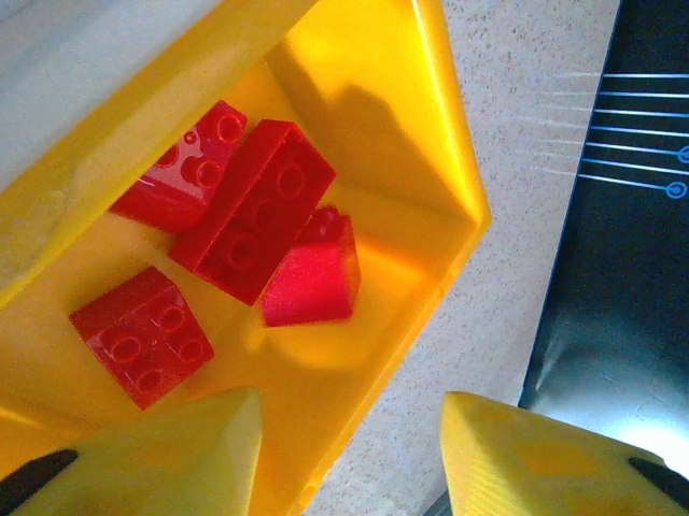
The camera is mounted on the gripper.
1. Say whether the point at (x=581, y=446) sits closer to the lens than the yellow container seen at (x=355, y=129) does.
yes
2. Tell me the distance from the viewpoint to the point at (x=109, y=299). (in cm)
13.8 centimeters
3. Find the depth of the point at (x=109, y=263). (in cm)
14.1 centimeters
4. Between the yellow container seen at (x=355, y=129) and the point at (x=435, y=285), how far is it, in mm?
66 millimeters
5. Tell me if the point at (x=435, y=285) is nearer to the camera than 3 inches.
no
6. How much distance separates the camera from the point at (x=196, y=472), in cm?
5.9 centimeters
